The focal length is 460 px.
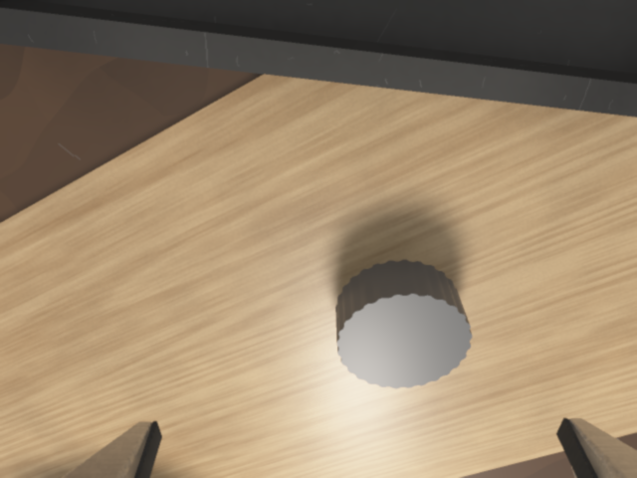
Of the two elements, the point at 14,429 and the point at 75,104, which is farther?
the point at 14,429

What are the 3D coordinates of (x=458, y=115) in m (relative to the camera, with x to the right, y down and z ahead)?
(0.039, -0.034, 0.128)

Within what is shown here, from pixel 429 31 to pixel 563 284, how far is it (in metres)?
0.101

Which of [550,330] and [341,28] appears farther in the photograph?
[550,330]

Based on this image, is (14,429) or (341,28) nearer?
(341,28)

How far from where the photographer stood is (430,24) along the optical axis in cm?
11.2

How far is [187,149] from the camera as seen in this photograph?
5.28 inches

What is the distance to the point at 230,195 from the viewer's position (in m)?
0.142

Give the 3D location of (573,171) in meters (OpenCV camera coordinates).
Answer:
(0.076, -0.020, 0.137)

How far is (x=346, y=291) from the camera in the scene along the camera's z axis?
6.25 inches

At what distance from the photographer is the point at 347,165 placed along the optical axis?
13.6 centimetres

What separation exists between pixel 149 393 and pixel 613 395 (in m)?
0.197

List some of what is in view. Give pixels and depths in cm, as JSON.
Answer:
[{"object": "cap", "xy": [401, 325], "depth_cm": 14.8}]

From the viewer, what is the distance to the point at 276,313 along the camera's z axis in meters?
0.170

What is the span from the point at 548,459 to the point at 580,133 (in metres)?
0.169

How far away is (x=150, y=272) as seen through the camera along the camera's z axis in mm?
160

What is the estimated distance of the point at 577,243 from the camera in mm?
151

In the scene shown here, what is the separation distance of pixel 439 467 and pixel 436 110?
0.592 feet
